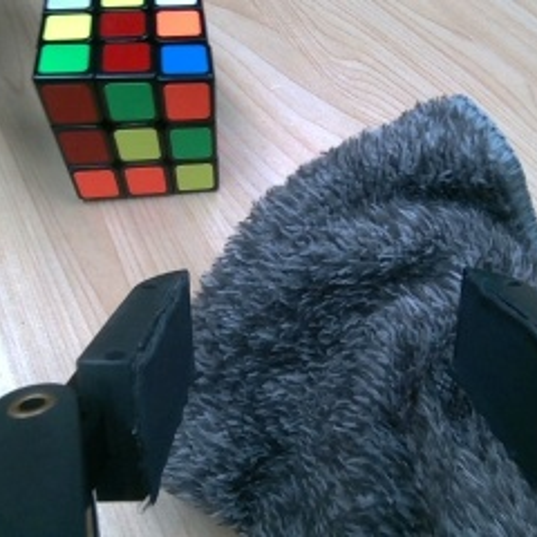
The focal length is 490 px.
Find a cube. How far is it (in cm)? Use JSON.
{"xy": [124, 70], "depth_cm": 15.2}
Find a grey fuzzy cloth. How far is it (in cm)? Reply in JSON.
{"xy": [334, 444], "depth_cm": 11.1}
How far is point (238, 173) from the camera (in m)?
0.208
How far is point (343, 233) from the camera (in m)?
0.120
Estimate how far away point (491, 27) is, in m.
0.280
